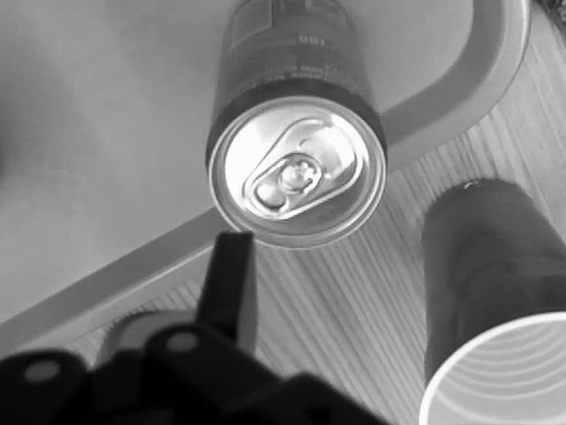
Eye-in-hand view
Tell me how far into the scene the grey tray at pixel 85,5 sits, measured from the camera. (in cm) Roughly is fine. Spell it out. thirty-two centimetres
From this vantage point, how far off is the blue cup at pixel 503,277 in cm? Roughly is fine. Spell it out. twenty-nine centimetres
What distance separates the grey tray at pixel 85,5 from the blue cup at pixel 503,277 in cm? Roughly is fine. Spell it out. nineteen centimetres
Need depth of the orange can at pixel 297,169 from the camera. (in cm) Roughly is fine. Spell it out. twenty-four centimetres
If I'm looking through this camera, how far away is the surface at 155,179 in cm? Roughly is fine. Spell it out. thirty-six centimetres
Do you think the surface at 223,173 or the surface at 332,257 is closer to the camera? the surface at 223,173
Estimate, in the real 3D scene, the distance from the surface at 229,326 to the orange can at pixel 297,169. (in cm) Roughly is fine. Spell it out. twelve centimetres
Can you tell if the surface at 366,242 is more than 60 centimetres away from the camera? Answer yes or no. no
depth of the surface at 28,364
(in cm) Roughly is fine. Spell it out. eleven centimetres
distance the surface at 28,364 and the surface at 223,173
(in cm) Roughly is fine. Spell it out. fourteen centimetres
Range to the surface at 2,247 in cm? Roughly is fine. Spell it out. thirty-eight centimetres
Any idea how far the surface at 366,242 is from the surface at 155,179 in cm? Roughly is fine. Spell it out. eleven centimetres
